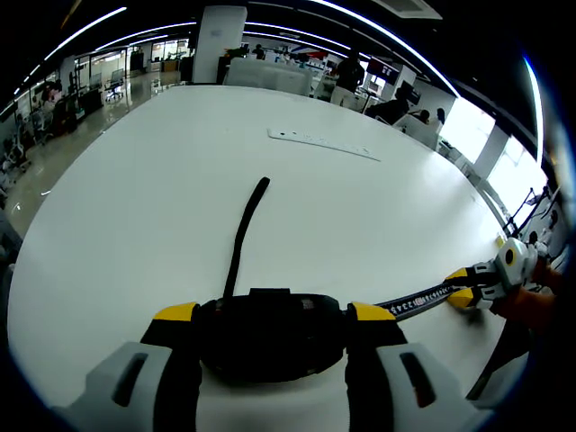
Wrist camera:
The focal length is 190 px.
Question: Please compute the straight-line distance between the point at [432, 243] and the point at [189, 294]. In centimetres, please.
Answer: 38.5

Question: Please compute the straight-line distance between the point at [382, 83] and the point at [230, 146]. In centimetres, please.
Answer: 390.3

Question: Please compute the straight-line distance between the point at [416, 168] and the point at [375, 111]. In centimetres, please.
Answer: 272.1

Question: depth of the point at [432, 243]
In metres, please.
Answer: 0.271

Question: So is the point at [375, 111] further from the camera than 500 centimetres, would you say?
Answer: no

